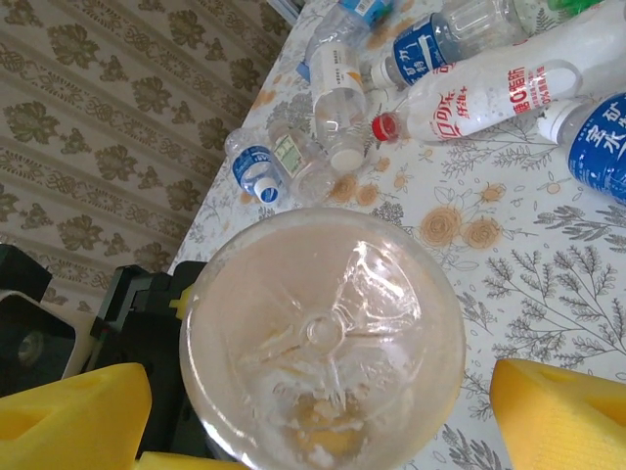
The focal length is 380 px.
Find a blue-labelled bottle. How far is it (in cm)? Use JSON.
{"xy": [590, 131], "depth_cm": 23.9}
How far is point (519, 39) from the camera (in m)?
0.362
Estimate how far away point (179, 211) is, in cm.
78.1
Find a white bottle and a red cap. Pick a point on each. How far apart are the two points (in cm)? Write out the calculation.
White bottle: pixel (305, 170), depth ≈ 45.0 cm
Red cap: pixel (383, 124), depth ≈ 42.9 cm
Gap in the image plane ≈ 10.1 cm
Depth gap = 45.0 - 42.9 = 2.1 cm
Total distance = √(gap in the image plane² + depth gap²) = √(10.1² + 2.1²) = 10.3 cm
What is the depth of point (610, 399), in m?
0.070
